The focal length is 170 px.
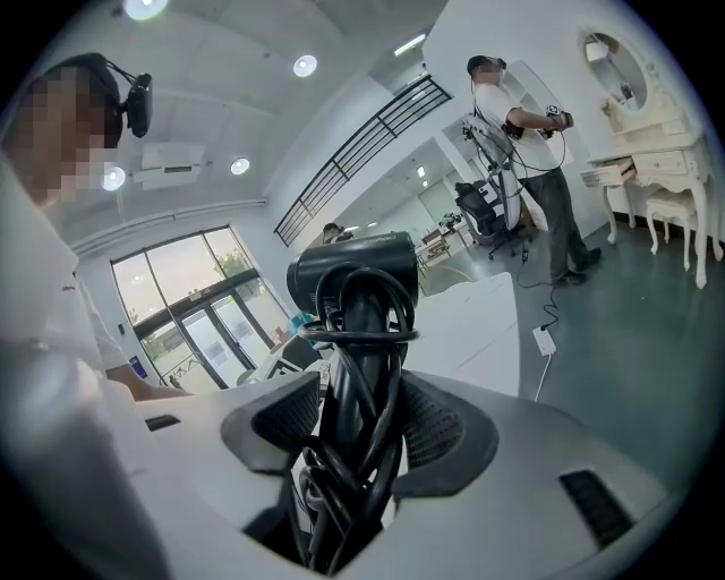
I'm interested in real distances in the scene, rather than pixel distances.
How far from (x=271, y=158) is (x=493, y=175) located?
546.4 cm

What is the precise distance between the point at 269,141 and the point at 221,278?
3.898m

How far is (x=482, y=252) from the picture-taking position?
2.601 m

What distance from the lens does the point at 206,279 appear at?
358.4 centimetres

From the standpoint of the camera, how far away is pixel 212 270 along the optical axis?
3.776 meters

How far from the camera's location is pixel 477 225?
211.0 cm

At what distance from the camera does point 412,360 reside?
16.38 inches

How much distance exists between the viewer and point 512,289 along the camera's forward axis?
1.209ft

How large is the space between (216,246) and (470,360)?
5.978 meters

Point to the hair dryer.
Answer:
[352,273]

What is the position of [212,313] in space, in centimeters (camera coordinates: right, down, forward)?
(-360.9, 62.8, 341.8)

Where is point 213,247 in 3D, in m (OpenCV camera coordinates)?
(-4.226, -1.166, 4.006)

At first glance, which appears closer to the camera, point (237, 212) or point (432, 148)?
point (432, 148)

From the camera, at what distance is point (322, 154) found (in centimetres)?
390.9

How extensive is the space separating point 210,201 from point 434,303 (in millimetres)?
6060

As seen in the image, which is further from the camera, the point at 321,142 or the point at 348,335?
the point at 321,142

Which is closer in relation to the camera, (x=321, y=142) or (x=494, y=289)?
(x=494, y=289)

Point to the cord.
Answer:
[380,375]

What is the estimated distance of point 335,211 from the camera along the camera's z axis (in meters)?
4.415
